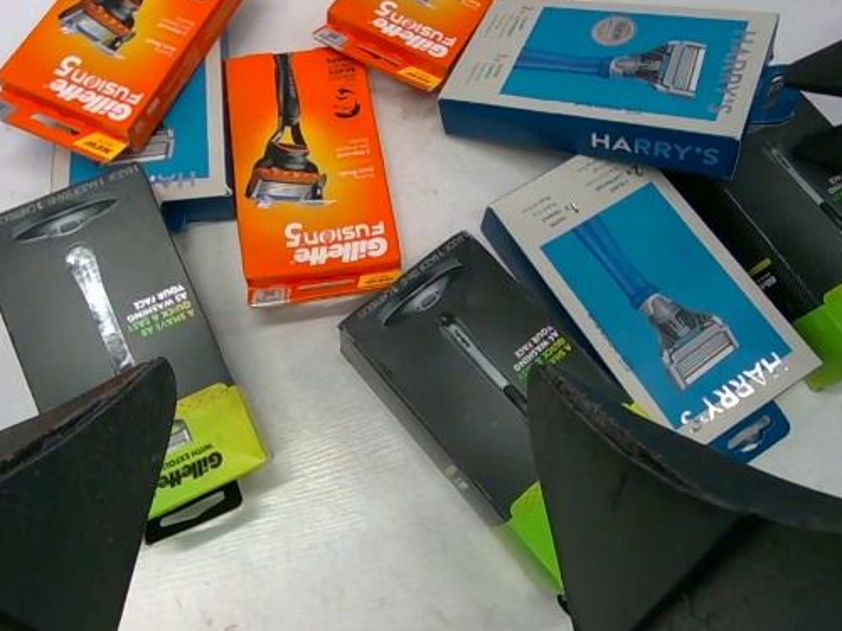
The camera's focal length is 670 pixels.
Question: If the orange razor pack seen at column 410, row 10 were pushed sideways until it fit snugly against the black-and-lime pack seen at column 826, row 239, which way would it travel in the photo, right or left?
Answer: Right.

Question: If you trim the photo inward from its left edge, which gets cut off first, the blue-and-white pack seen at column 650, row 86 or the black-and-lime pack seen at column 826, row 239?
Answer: The blue-and-white pack.

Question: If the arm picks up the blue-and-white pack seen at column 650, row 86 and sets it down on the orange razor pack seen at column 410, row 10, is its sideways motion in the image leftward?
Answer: Yes.

